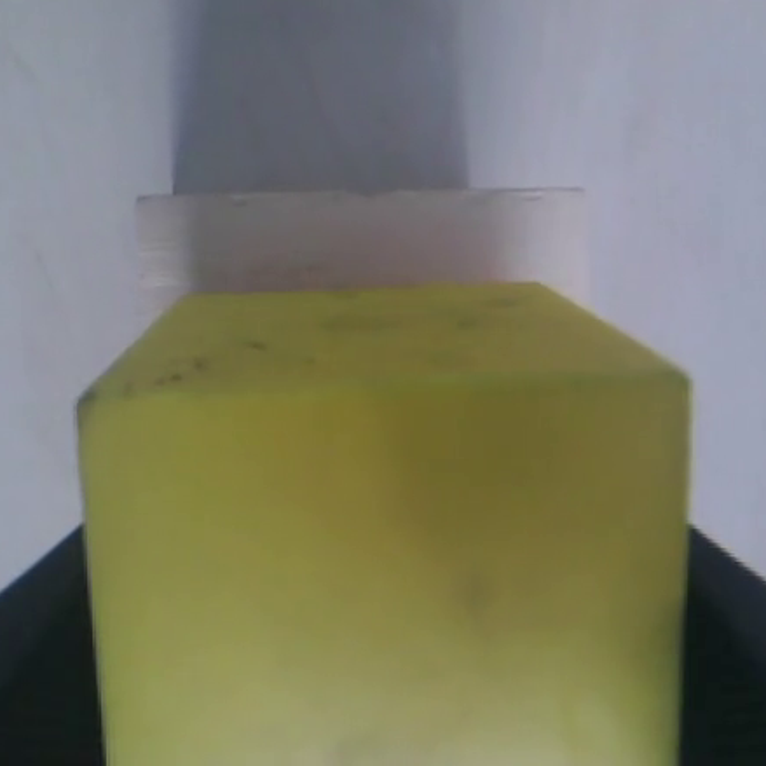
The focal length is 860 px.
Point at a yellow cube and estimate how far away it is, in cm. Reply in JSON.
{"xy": [334, 485], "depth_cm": 7.8}
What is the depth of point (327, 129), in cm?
23.1
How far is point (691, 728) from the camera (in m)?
0.085
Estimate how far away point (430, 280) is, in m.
0.158
